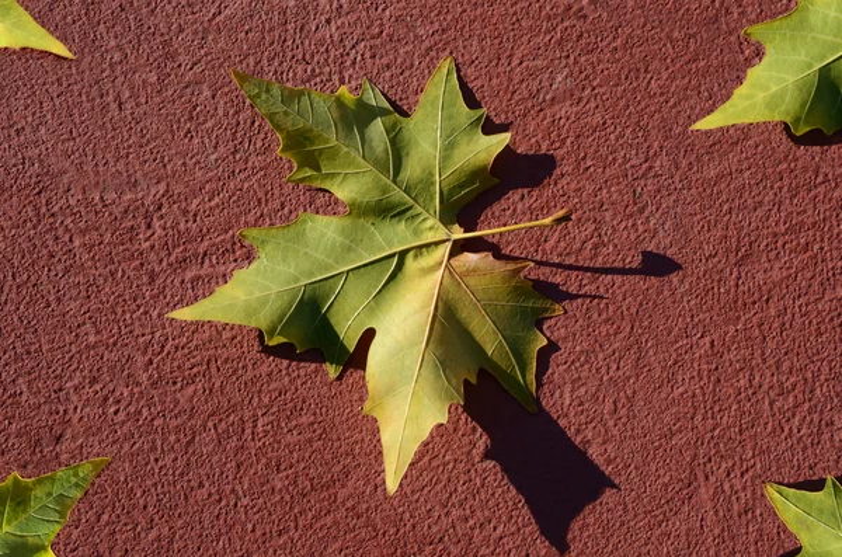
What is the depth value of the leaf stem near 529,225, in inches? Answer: About 21 in.
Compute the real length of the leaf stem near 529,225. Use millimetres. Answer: Somewhere around 48 mm.
